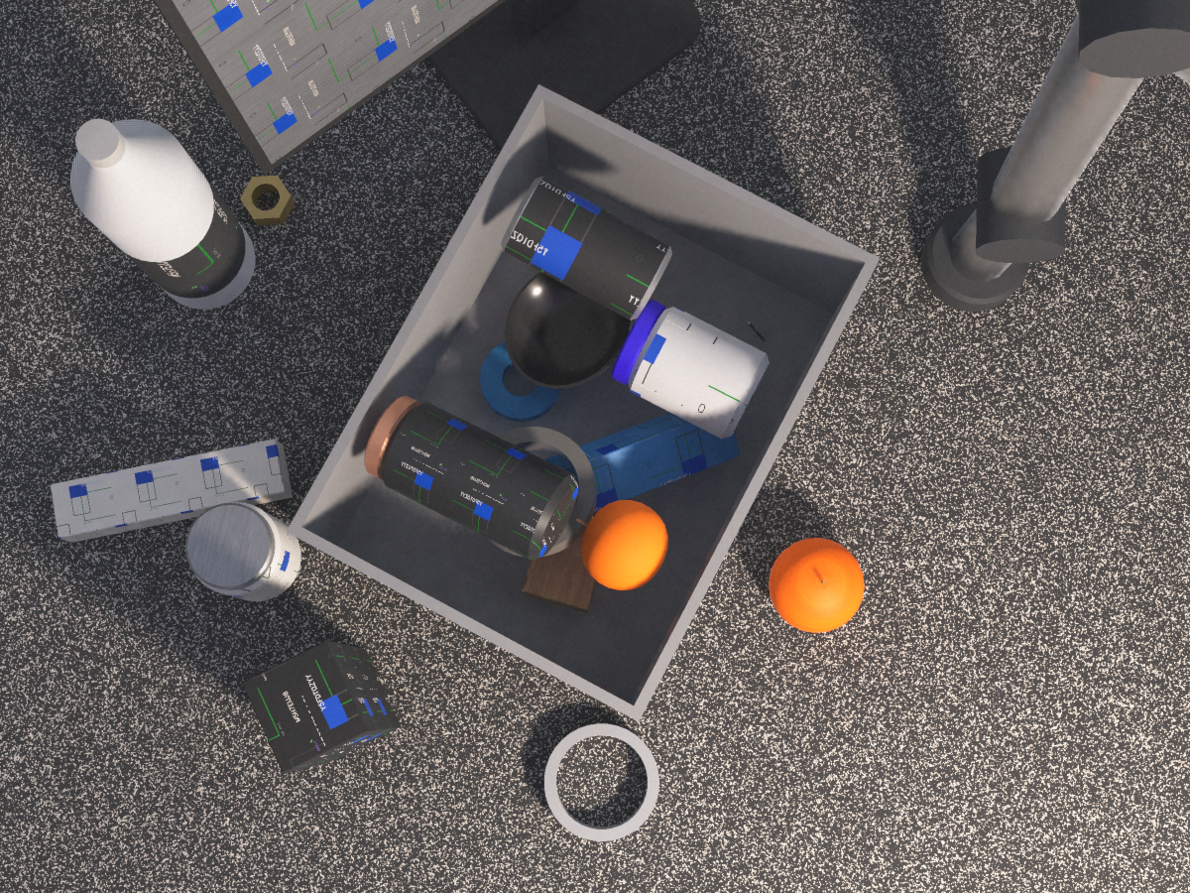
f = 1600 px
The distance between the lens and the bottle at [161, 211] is 1.17 meters.
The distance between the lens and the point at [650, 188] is 1.33 meters.
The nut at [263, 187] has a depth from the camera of 1.41 meters.
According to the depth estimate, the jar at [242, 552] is 1.26 meters from the camera.
